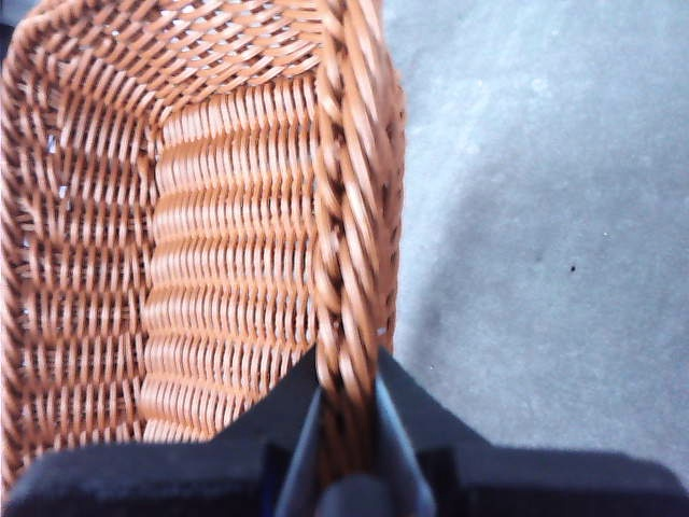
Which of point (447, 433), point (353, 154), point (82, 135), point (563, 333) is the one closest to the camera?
point (447, 433)

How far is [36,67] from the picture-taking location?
8.40 inches

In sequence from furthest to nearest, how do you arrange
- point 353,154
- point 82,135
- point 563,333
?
1. point 563,333
2. point 82,135
3. point 353,154

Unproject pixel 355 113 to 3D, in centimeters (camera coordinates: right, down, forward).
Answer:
(0.1, -3.1, 10.6)

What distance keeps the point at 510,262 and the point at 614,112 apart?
5.49 inches

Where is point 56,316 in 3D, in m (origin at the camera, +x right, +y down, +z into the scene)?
(-0.133, 0.027, 0.219)

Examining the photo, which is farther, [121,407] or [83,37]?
[121,407]

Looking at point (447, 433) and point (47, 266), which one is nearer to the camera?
point (447, 433)

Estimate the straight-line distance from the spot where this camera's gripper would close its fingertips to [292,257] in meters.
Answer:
0.067

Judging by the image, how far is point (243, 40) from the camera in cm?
19.5

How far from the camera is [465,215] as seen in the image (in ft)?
1.318

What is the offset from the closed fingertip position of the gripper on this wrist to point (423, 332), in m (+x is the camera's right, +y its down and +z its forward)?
(0.055, 0.033, 0.245)

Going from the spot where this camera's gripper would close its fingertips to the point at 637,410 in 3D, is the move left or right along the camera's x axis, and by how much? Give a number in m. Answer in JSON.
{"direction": "right", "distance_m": 0.168}

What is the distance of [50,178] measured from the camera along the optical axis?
222 mm

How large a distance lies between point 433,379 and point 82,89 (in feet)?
0.931

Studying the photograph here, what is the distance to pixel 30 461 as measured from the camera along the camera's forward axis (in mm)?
203

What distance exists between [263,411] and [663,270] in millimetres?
308

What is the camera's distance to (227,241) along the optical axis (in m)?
0.212

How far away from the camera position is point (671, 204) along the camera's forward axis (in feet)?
1.061

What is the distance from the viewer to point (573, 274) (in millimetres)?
338

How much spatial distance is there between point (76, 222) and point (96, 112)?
0.053 metres

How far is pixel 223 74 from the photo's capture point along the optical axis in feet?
0.704

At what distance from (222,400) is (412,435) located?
0.141 m

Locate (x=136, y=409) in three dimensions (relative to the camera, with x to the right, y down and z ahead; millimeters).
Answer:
(-105, 74, 235)

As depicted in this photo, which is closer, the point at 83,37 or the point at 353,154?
the point at 353,154

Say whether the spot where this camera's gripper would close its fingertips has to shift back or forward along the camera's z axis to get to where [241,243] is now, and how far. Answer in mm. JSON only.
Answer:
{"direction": "forward", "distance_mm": 73}

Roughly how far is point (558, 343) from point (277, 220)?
0.223 meters
